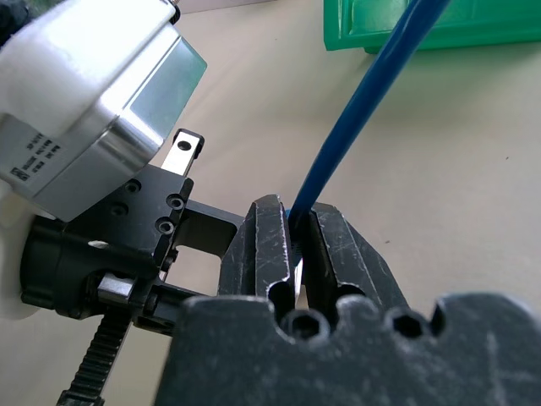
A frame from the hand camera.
Prompt: the depth at the spot at (162, 240) (millimetres)?
Response: 97 mm

Prompt: Estimate how far from the lens the spot at (127, 309) is. [millimetres]
Response: 102 mm

Prompt: Depth to the spot at (144, 143), please. [millimetres]
Response: 68 mm

Prompt: How far away from the viewer does the spot at (315, 212) sit (millimetres)?
Response: 84 mm

Prompt: Assess if the spot at (91, 385) is at a larger distance from the camera than the spot at (133, 166).
Response: yes

